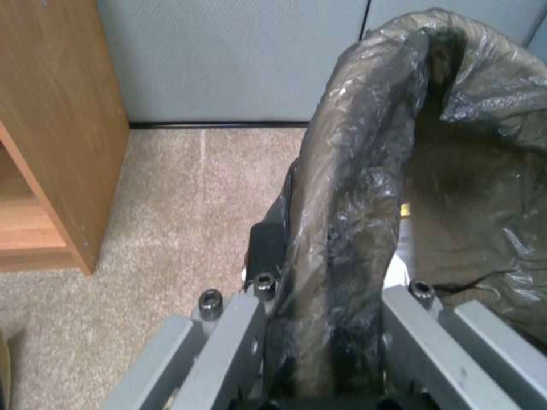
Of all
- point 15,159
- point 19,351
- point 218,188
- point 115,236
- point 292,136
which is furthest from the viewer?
point 292,136

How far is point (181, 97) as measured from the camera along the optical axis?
2.259ft

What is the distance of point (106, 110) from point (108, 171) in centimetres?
9.5

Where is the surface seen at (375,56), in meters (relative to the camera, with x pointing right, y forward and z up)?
(0.043, 0.122, 0.049)

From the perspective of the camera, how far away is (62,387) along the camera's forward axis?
0.429 metres

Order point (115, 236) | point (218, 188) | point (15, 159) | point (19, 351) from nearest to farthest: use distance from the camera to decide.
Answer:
1. point (15, 159)
2. point (19, 351)
3. point (115, 236)
4. point (218, 188)

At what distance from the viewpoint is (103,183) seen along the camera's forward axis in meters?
0.575

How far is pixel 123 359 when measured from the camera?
0.459 m

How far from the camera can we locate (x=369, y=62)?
12.1cm

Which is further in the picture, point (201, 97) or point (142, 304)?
point (201, 97)

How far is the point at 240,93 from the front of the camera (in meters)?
0.696

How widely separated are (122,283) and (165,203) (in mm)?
156

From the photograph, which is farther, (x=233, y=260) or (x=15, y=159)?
(x=233, y=260)

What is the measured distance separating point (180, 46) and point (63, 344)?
0.474 metres

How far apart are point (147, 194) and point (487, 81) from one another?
2.048 ft

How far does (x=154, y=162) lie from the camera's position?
68.0 centimetres

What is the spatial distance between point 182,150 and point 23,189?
0.314 metres

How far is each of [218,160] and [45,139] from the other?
35.5 cm

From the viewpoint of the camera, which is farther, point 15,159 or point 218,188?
point 218,188

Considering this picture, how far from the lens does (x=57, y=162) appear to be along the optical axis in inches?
16.79

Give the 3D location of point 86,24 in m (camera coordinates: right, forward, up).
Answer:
(-0.339, 0.504, 0.248)

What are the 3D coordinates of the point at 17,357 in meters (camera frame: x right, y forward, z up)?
(-0.408, 0.447, -0.177)

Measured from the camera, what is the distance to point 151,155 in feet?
2.265
